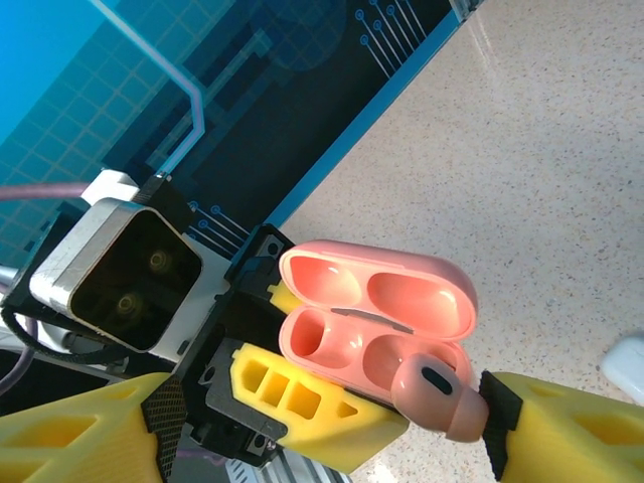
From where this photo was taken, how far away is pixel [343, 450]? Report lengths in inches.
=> ~5 in
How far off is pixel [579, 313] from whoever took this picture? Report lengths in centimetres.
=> ~37 cm
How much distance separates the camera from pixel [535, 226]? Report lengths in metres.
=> ~0.44 m
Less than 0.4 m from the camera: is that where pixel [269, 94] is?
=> no
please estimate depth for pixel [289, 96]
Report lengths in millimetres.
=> ~729 mm
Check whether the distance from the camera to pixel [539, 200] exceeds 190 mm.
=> yes
